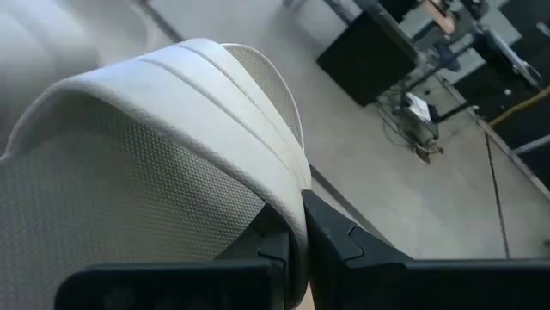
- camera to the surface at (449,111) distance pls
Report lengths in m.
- roughly 3.396 meters
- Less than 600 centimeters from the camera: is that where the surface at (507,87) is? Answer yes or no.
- yes
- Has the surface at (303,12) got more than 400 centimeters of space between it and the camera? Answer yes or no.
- no
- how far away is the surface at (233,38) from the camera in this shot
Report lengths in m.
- roughly 2.007 meters
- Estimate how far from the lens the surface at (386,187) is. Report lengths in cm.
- roughly 221.5 centimeters
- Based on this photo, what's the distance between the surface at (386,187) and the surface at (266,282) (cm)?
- roughly 236.5 centimeters
